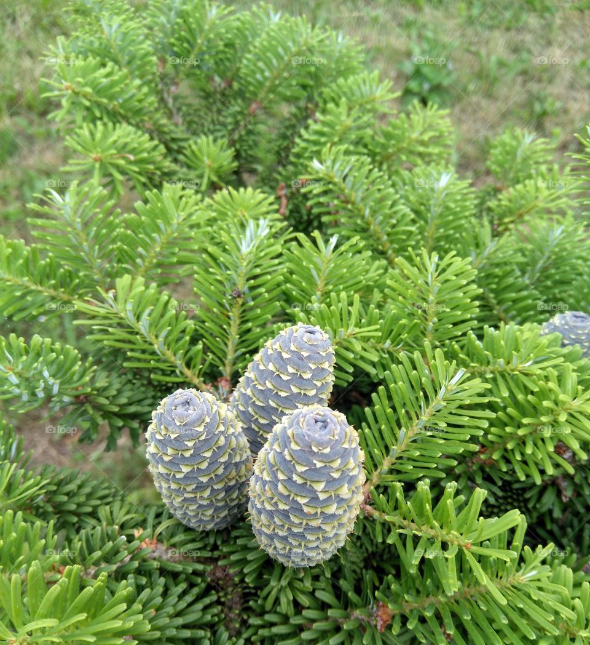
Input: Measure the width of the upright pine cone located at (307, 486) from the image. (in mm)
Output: I'd estimate 36 mm.
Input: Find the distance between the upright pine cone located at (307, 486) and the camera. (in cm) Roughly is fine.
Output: About 25 cm.
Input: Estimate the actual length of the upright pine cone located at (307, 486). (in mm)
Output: Roughly 52 mm.
